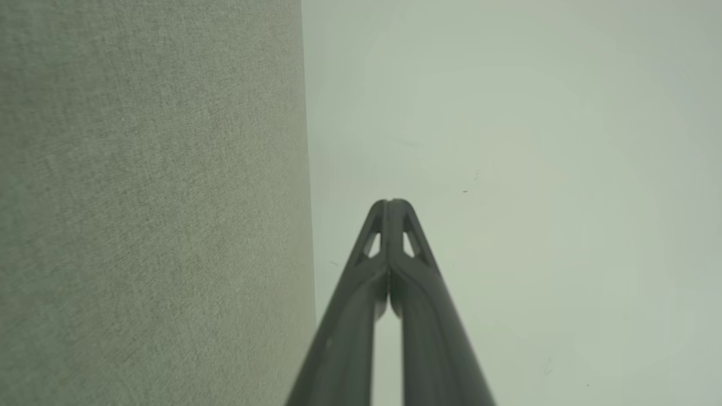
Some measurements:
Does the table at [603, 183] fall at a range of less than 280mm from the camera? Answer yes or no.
No.

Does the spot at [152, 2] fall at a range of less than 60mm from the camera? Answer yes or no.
No.

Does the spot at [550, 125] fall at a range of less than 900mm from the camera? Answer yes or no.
Yes.

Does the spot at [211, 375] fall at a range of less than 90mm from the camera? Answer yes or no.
No.

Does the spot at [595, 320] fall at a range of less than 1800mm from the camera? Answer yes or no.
Yes.

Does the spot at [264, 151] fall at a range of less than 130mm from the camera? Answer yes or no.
No.

